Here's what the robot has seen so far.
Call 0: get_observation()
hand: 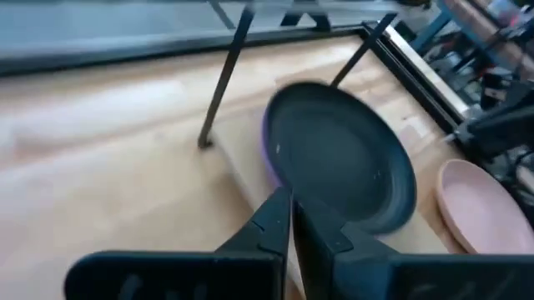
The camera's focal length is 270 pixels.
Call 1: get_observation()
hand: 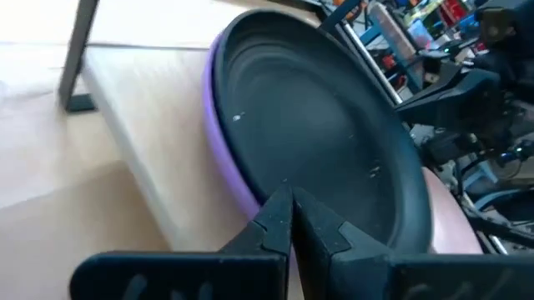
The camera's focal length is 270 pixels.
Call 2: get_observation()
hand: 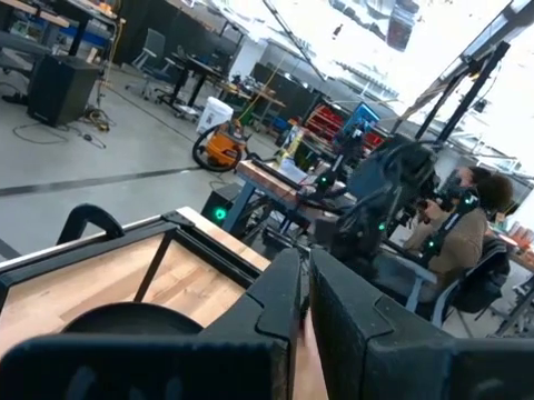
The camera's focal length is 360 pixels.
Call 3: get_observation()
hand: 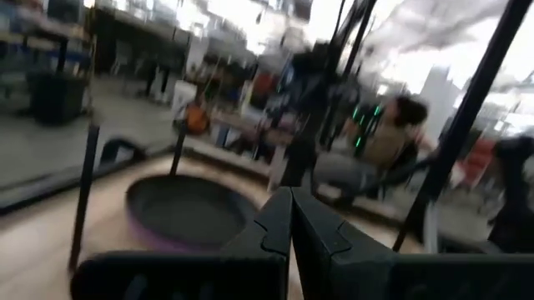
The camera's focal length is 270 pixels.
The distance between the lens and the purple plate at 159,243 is 29.9 centimetres.
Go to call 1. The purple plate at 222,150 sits 12.3 centimetres from the camera.
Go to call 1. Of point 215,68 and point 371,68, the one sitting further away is point 371,68.
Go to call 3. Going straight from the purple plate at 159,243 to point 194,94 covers 463.9 centimetres.
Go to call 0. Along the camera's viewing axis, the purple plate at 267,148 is 26.1 centimetres out.
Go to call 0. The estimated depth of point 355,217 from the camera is 27.9 centimetres.
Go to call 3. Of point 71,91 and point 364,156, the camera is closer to point 364,156.
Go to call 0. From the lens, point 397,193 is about 31.0 centimetres away.
